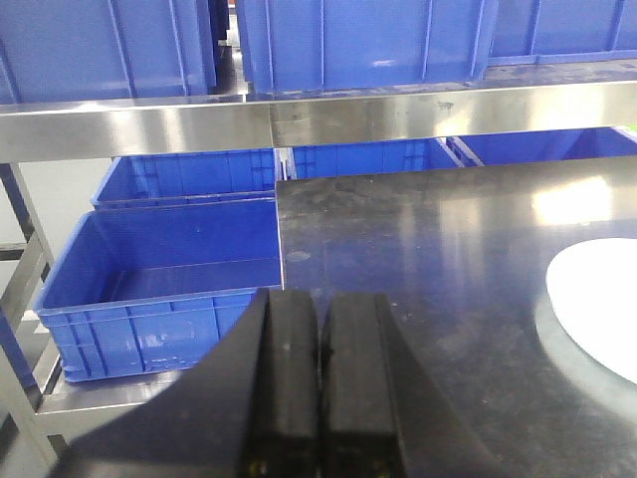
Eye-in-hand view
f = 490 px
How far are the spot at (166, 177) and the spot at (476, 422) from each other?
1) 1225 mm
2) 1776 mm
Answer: 1
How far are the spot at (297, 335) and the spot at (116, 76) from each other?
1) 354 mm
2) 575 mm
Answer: 2
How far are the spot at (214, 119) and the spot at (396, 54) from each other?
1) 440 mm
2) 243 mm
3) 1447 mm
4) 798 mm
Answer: 2
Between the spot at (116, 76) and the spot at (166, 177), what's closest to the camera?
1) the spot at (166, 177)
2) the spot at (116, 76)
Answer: 2
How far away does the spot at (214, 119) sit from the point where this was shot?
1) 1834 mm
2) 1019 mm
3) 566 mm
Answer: 3
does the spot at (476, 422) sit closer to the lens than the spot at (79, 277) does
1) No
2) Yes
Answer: 2
